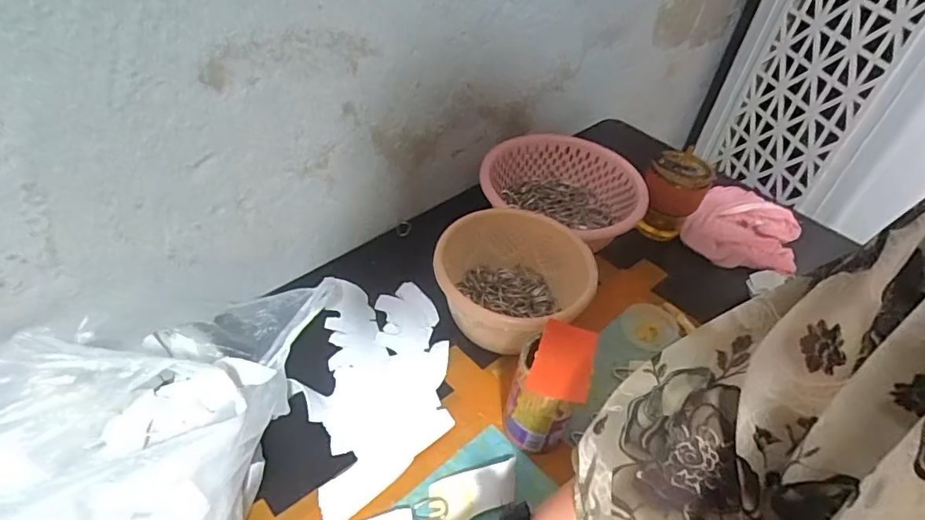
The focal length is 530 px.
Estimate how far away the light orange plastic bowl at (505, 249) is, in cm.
62.0
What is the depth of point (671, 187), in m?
0.724
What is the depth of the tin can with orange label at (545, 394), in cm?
51.4
